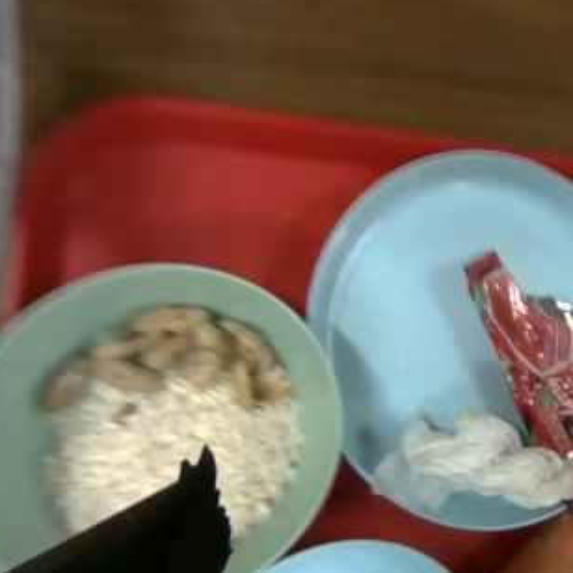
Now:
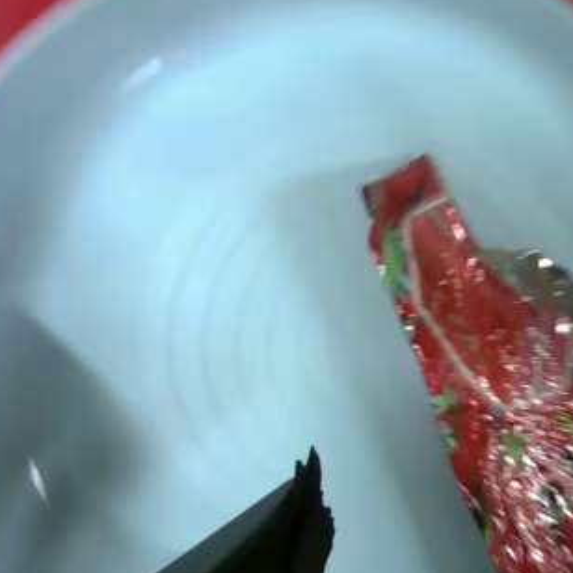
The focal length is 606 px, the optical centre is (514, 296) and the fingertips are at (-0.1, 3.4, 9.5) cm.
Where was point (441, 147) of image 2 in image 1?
[501, 246]
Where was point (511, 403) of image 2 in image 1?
[544, 371]
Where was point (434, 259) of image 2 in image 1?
[499, 299]
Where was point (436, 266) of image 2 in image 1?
[501, 302]
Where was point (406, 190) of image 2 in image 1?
[484, 267]
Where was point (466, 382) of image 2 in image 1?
[520, 361]
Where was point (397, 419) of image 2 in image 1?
[488, 381]
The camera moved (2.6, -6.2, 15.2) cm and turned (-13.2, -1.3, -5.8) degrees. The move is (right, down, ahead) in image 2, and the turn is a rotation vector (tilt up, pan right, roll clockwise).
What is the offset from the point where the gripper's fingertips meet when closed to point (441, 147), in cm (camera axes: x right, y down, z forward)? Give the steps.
Match in image 1: (501, 246)
Lens distortion: small
With the camera's turn undone = (501, 246) rotated by (13.2, 1.3, 5.8) degrees = (527, 100)
Disparity in x = 527 − 441 = 86 px
Pixels from centre = 527 − 514 = 13 px
Depth = (focal length × move right − pixels from centre × move ahead) / disparity = (606 × 2.6 − 13 × 15.2) / 86 = (1575.6 − 197.6) / 86 = 1378 / 86 = 16.0 cm
Right of the camera = (x − centre x) × depth / focal length = (441 − 514) × 16.0 / 606 = -1.9 cm
Down from the camera = (y − centre y) × depth / focal length = (147 − 296) × 16.0 / 606 = -3.9 cm
Offset = (right, down, depth) − fingertips = (-1.9, -3.9, 16.0) − (-0.1, 3.4, 9.5) = (-1.8, -7.3, 6.5) cm
Would the fingertips close on that exact spot? no
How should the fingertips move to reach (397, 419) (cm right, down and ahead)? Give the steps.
Match in image 1: (488, 381)
Lens distortion: small
With the camera's turn undone = (488, 381) rotated by (13.2, 1.3, 5.8) degrees = (501, 239)
Disparity in y = 239 − 419 = -180 px
Pixels from centre = 239 − 296 = -57 px
Depth = (focal length × move down − pixels from centre × move ahead) / disparity = (606 × (-6.2) − (-57) × 15.2) / (-180) = (-3757.2 − (-866.4)) / (-180) = -2890.8 / (-180) = 16.1 cm
Right of the camera = (x − centre x) × depth / focal length = (397 − 514) × 16.1 / 606 = -3.1 cm
Down from the camera = (y − centre y) × depth / focal length = (419 − 296) × 16.1 / 606 = 3.3 cm
Offset = (right, down, depth) − fingertips = (-3.1, 3.3, 16.1) − (-0.1, 3.4, 9.5) = (-3.0, -0.1, 6.6) cm
Would the fingertips close on that exact spot? no
